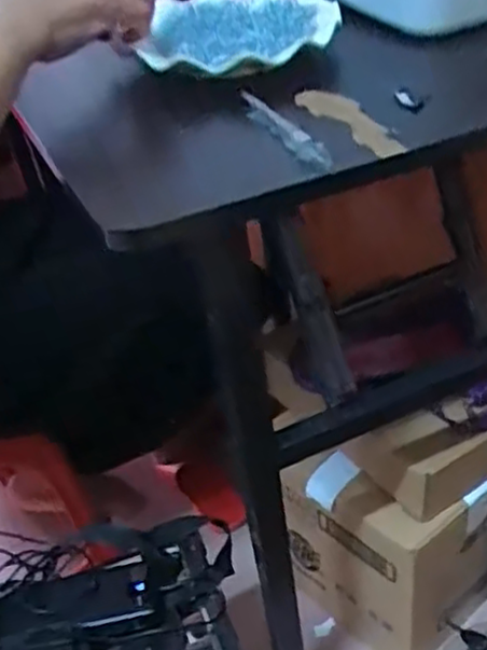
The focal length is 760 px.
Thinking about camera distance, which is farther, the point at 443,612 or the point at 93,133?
the point at 443,612

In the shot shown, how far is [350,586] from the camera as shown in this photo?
3.300ft

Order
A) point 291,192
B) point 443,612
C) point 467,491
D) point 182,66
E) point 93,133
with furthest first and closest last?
point 443,612 → point 467,491 → point 93,133 → point 182,66 → point 291,192

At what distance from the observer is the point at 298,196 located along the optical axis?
0.521m

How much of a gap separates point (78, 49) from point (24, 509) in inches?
28.67

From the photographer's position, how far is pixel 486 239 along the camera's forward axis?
2.241 feet

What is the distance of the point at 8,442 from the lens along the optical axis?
84.3cm

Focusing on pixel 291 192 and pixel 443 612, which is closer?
pixel 291 192

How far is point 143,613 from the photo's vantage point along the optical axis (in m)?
0.731

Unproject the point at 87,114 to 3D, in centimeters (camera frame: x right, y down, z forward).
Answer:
(-13.7, -18.3, 76.1)

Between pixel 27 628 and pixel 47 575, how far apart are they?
122 mm

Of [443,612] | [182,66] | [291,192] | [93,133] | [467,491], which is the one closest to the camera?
[291,192]

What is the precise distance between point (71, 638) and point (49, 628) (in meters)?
0.024

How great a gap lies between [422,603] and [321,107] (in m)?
0.621

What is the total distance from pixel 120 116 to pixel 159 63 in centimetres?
7.4

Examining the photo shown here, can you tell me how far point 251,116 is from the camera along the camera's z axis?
1.964 ft

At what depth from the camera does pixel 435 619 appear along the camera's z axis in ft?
3.068

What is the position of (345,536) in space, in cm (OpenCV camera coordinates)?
(12.5, 26.0, 90.1)

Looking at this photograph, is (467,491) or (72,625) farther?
(467,491)

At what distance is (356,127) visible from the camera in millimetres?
559

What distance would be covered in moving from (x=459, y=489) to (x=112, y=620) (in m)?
0.407

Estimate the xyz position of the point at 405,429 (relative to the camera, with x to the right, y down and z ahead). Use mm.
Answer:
(185, 119, 845)

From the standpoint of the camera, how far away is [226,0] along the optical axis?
792mm
